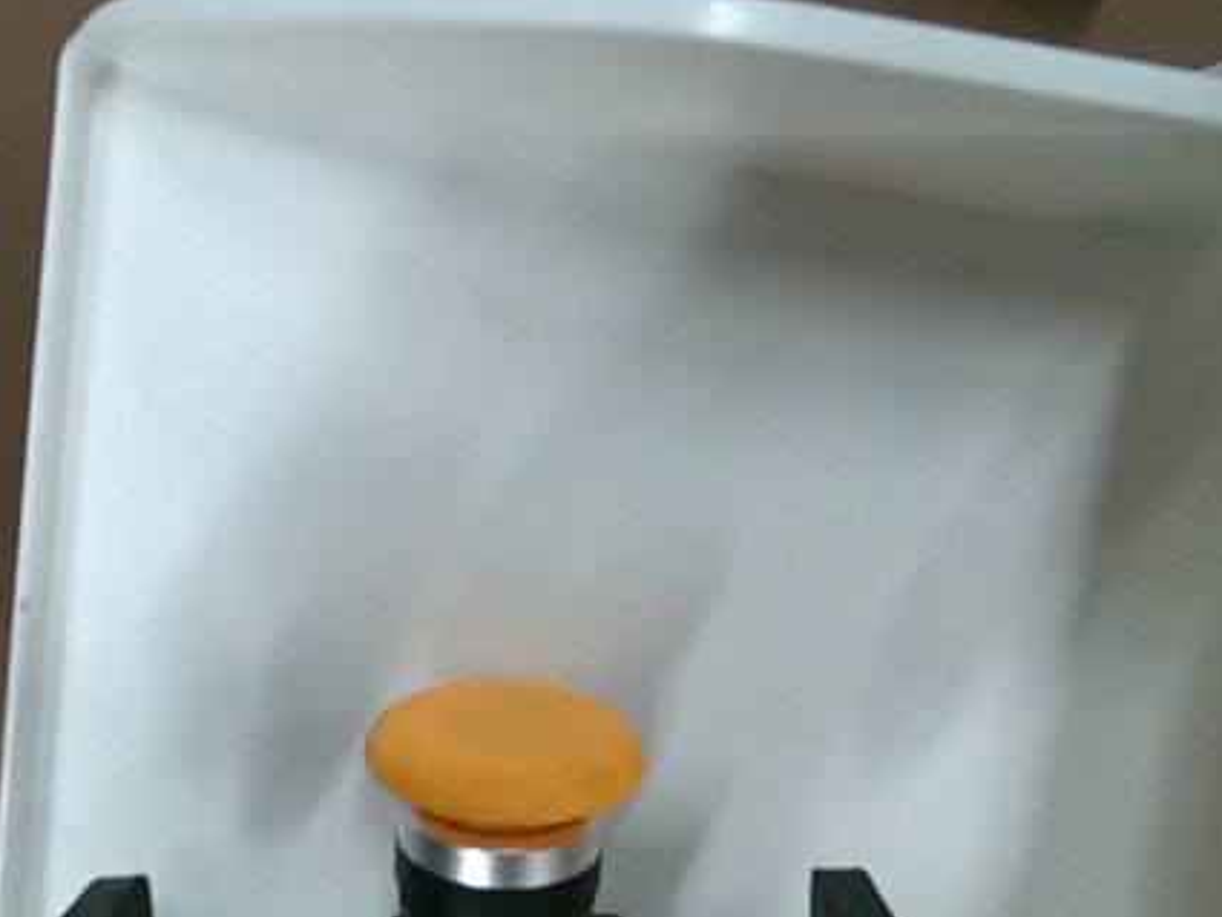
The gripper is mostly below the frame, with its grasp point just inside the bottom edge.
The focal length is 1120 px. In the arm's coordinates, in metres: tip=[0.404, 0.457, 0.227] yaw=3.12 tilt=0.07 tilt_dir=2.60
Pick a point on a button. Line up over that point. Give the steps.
Button: pixel (498, 869)
Going straight down, the gripper lands at: (482, 889)
Offset right in the picture ≈ 0.002 m
Offset up in the picture ≈ 0.012 m
Picture right, in the arm's axes = (cos(yaw), sin(yaw)) = (cos(3.12), sin(3.12)) = (-1.000, 0.022)
Picture up, in the arm's axes = (-sin(yaw), cos(yaw)) = (-0.022, -1.000)
Move = offset right × picture right + offset up × picture up = 0.002 × (-1.000, 0.022) + 0.012 × (-0.022, -1.000) = (-0.002, -0.012) m
Goal = tip + move = (0.404, 0.457) + (-0.002, -0.012) = (0.402, 0.445) m
Distance to move = √((-0.002)² + (-0.012)²) = 0.012 m
Lined up already (within 0.02 m)? 0.012 < 0.02, so yes
